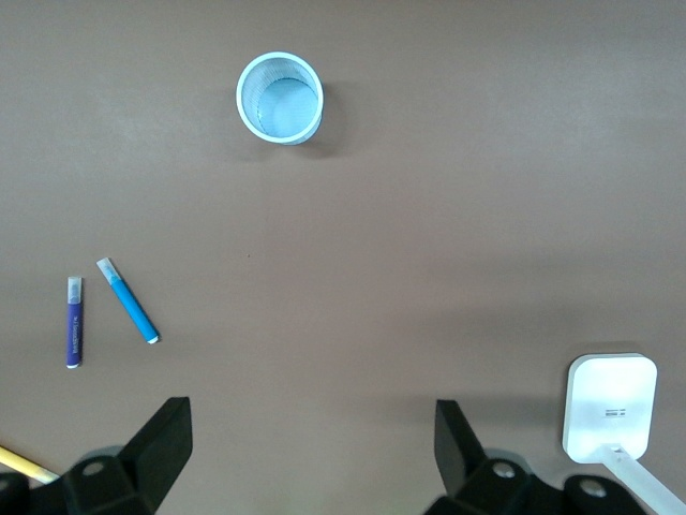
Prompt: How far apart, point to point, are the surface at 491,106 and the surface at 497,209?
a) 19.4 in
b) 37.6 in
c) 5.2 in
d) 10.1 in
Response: c

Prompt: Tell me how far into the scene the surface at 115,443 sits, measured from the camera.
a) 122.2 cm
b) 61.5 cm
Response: b

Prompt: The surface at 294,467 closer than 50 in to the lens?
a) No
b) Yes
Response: b

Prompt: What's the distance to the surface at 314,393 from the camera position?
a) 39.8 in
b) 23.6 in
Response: b

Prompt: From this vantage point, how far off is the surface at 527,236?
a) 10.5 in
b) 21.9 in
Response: b

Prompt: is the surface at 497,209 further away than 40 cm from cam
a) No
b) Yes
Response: b

